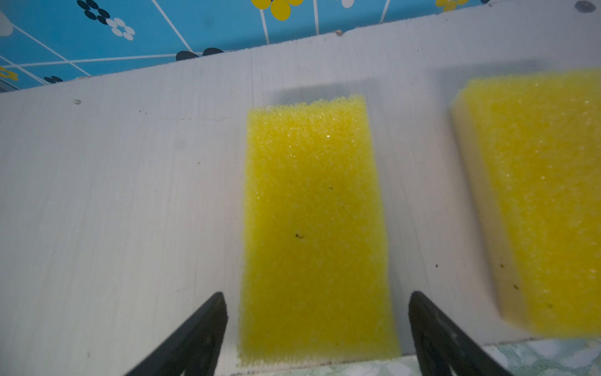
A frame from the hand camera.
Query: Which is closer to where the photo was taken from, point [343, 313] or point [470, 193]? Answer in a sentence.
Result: Checking point [343, 313] against point [470, 193], the one with less depth is point [343, 313].
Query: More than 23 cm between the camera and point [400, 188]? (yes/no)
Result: No
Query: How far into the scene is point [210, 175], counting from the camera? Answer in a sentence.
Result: Looking through the camera, point [210, 175] is about 13.5 cm away.
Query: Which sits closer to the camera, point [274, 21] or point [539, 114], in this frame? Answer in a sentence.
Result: Point [274, 21] and point [539, 114] differ in depth, and the closer of them is point [539, 114].
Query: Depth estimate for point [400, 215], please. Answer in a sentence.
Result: Point [400, 215] is at a depth of 11.7 cm.
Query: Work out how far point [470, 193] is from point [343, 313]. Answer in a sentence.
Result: The real-world distance between point [470, 193] and point [343, 313] is approximately 9.2 cm.
